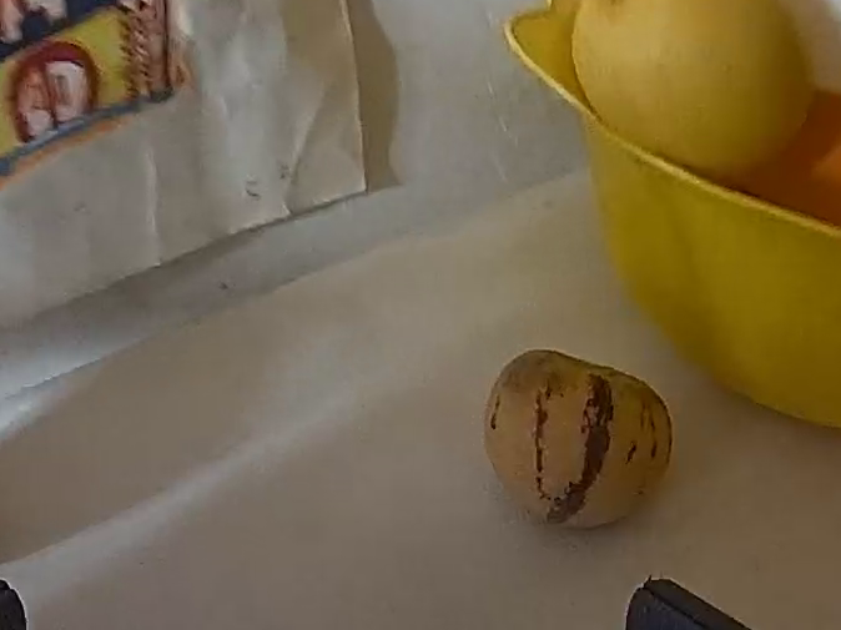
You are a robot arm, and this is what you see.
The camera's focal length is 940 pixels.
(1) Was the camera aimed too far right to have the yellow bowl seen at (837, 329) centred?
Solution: no
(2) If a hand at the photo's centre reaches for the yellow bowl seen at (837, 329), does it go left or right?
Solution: right
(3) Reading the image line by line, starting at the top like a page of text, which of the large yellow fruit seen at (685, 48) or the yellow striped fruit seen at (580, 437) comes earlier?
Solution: the large yellow fruit
